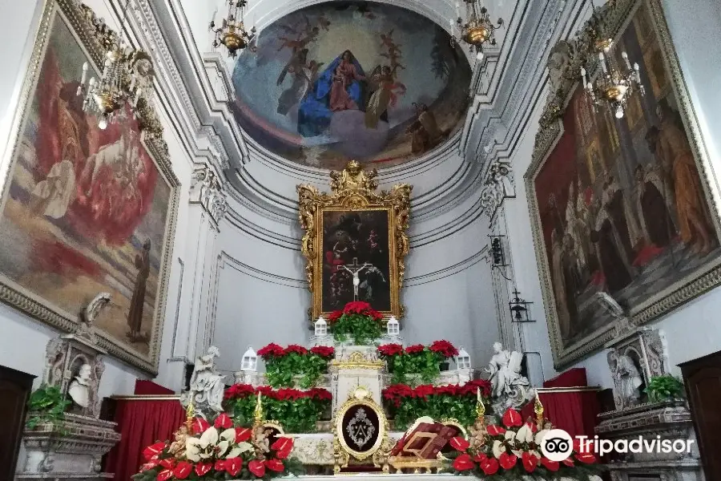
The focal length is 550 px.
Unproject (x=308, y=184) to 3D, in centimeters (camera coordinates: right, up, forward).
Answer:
(-136, 145, 1426)

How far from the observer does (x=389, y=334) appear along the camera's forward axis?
10844 mm

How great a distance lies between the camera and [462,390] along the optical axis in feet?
23.4

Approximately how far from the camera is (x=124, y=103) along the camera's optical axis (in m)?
7.78

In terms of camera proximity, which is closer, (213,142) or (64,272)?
(64,272)

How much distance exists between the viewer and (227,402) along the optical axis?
7266 mm

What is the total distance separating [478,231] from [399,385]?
6.27 metres

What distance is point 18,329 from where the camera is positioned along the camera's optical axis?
5.14m

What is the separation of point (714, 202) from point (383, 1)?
11369 mm

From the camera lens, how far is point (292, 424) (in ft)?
22.9

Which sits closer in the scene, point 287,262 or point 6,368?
point 6,368

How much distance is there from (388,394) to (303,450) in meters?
1.44

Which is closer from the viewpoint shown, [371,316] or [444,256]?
[371,316]

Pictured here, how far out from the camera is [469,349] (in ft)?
40.7

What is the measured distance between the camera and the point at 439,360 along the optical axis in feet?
26.3

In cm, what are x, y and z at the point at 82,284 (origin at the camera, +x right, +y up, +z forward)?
(-323, -52, 637)

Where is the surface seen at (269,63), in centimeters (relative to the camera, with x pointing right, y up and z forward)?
(-237, 460, 1427)

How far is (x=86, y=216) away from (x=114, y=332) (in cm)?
159

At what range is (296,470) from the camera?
386 centimetres

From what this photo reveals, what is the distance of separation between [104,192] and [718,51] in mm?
7133

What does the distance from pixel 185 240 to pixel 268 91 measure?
5.73 m

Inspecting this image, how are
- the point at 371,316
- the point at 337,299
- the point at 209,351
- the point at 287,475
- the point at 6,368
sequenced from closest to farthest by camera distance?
the point at 287,475, the point at 6,368, the point at 209,351, the point at 371,316, the point at 337,299

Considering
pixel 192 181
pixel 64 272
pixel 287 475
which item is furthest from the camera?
pixel 192 181
